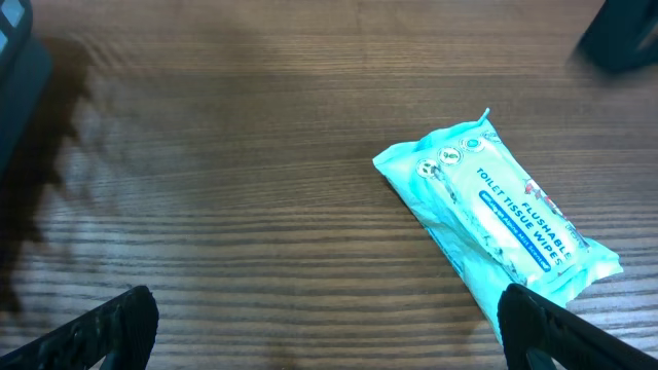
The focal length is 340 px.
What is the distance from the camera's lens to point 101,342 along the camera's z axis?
7.2cm

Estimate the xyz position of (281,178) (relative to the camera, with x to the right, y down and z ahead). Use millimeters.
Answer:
(-33, -5, 224)

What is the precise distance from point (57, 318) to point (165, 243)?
2.47 inches

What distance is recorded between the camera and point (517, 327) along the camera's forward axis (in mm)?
84

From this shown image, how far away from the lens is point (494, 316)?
0.578 feet

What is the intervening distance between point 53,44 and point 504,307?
36.1cm

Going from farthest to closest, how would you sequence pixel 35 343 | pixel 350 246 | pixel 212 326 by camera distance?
pixel 350 246 → pixel 212 326 → pixel 35 343

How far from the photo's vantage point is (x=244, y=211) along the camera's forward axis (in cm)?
21.1

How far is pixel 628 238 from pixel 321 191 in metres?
0.21

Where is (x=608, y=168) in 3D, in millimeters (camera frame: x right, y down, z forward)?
(208, -13, 247)

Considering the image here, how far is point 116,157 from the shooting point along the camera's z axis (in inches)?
8.79

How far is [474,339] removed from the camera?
0.600ft

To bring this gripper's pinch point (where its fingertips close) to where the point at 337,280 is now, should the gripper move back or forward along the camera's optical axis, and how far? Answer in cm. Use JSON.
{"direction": "forward", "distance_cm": 9.9}

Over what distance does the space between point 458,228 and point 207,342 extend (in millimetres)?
150

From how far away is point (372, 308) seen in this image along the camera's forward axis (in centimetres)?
18.8

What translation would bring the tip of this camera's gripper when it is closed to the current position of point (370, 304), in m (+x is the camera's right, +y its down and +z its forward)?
(0.024, 0.034, 0.093)

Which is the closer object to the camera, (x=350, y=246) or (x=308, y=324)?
(x=308, y=324)

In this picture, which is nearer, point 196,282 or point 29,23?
point 196,282

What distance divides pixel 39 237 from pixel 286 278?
0.483 feet

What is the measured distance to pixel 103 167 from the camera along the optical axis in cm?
21.9

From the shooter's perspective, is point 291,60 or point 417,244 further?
point 291,60

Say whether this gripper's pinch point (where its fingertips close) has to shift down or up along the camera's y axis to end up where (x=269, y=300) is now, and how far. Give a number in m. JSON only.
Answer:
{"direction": "down", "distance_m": 0.030}

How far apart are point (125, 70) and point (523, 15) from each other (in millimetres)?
374

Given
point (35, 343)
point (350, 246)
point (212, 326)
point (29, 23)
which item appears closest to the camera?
point (35, 343)

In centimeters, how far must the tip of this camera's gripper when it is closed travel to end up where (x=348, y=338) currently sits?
9.8

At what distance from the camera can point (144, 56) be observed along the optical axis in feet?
0.89

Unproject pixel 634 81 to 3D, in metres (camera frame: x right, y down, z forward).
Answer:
(0.273, -0.093, 0.295)
